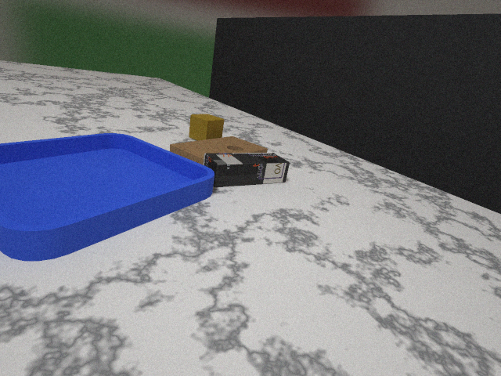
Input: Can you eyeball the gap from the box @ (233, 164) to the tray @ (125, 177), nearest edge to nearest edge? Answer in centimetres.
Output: 0.5
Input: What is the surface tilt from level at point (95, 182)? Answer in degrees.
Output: 0
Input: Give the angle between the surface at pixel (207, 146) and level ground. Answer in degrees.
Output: 0
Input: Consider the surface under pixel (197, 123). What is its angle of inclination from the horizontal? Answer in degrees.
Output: 90
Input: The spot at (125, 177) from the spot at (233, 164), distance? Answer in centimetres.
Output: 10.3
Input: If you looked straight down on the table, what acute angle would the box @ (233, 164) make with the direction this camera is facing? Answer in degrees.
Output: 56
